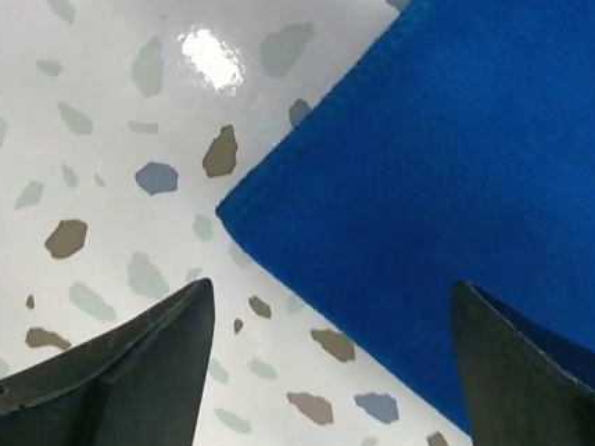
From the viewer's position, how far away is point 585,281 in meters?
0.17

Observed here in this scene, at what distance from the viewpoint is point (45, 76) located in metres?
0.19

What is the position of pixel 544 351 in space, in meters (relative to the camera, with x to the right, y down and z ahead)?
(0.044, 0.023, 0.094)

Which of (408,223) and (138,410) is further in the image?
(408,223)

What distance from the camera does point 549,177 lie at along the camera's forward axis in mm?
165

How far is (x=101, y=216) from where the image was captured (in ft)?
0.68

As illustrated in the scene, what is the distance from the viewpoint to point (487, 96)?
160mm

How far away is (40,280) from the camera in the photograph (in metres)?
0.22

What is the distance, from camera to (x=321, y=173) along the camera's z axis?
0.592ft

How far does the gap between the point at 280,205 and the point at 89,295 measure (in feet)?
0.29

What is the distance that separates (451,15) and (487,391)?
4.15 inches

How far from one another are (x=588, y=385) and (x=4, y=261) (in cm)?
21.2

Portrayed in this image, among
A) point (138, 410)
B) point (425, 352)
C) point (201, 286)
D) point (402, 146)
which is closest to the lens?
point (138, 410)

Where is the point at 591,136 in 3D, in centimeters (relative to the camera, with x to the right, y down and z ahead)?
(8.9, -2.6, 15.8)

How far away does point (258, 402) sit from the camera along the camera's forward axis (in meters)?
0.22

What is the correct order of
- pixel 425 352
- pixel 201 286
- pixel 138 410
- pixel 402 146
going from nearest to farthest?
pixel 138 410, pixel 201 286, pixel 402 146, pixel 425 352

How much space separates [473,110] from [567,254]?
0.06 m

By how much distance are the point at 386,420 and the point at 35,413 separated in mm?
173

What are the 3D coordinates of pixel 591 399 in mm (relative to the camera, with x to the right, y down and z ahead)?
(40, 24, 71)

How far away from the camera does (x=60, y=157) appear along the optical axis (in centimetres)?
20.2

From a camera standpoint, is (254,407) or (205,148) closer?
(205,148)

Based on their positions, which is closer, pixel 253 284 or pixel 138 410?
pixel 138 410

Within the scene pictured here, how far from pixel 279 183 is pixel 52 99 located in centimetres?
8.6
